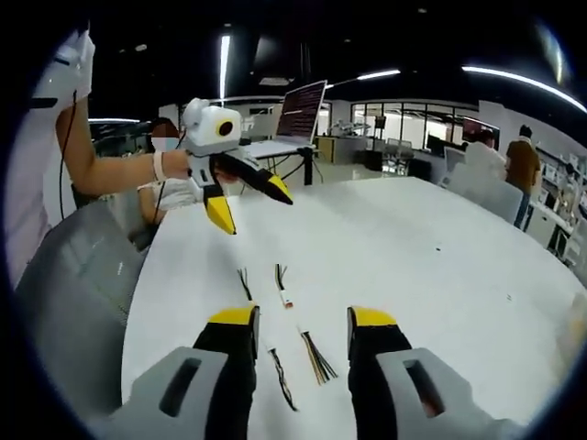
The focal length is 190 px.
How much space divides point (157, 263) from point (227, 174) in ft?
0.767

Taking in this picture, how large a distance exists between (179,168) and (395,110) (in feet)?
19.558

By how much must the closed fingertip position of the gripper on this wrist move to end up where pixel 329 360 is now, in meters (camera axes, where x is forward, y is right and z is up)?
(0.044, 0.021, -0.096)

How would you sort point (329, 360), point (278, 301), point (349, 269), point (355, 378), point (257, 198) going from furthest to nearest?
1. point (257, 198)
2. point (349, 269)
3. point (278, 301)
4. point (329, 360)
5. point (355, 378)

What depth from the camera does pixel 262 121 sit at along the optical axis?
512.1 centimetres

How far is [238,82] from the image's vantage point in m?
3.917

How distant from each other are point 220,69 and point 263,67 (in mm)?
997

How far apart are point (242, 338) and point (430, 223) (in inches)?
21.95

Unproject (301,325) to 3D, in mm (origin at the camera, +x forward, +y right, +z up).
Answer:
(216, 1, -128)

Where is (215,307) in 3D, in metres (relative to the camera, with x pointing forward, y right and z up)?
(0.232, -0.118, -0.118)

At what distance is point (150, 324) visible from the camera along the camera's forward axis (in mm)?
182

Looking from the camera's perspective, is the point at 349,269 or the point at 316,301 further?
the point at 349,269

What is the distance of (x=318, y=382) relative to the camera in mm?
148

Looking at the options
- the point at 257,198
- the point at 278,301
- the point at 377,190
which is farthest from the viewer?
the point at 377,190

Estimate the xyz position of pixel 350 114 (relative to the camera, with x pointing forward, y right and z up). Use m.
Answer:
(5.359, 1.610, 3.483)

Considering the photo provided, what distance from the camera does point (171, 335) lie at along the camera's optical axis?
0.178 meters

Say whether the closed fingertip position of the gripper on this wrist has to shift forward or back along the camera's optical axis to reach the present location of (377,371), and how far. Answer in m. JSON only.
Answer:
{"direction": "back", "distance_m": 0.075}

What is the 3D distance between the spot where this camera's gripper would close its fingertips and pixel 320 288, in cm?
15.4

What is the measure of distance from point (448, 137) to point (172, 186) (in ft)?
17.455

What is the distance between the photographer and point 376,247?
0.365 m

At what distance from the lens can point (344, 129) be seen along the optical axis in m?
4.708

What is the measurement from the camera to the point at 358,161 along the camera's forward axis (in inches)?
176.45

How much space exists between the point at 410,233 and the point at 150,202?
3.554 ft

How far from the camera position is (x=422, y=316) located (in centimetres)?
21.0

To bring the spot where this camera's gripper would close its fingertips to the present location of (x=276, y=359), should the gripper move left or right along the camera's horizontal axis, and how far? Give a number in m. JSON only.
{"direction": "left", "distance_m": 0.037}

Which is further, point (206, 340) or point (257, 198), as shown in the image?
point (257, 198)

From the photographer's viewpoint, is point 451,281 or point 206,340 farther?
point 451,281
